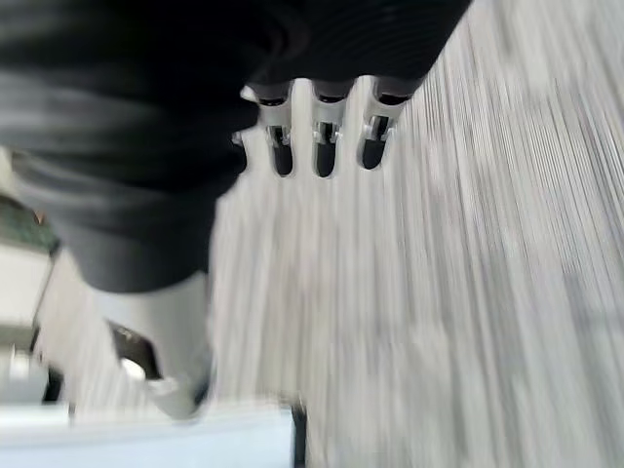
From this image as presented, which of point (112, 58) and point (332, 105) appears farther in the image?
point (332, 105)

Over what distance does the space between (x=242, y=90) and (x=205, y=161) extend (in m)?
0.018

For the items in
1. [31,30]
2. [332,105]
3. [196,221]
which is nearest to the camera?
[31,30]

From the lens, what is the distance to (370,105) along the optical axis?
6.11 inches

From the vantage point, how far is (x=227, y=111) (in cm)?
5.4

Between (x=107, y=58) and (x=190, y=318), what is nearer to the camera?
(x=107, y=58)

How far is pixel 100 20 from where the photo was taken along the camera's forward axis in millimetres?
40

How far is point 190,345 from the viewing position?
0.074 metres

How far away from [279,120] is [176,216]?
12.1 cm

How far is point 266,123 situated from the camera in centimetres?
15.9

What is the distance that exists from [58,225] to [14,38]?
0.084 ft

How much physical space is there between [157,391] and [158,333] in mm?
23

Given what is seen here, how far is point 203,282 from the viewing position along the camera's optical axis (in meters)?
0.067

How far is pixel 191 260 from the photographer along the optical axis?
6.1 cm

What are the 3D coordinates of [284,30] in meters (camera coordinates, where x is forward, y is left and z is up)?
(0.066, 0.003, 0.046)

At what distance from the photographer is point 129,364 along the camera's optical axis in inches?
2.95

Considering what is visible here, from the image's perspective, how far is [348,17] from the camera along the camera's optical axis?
7.0cm

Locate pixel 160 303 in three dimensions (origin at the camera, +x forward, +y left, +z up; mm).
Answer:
(62, 27, -11)

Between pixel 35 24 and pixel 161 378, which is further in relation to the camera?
pixel 161 378

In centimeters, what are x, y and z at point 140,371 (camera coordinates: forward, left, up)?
(7.5, 3.8, -3.0)

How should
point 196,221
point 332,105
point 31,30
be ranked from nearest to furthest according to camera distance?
point 31,30 < point 196,221 < point 332,105

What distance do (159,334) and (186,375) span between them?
0.057 feet

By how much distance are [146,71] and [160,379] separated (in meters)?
0.068
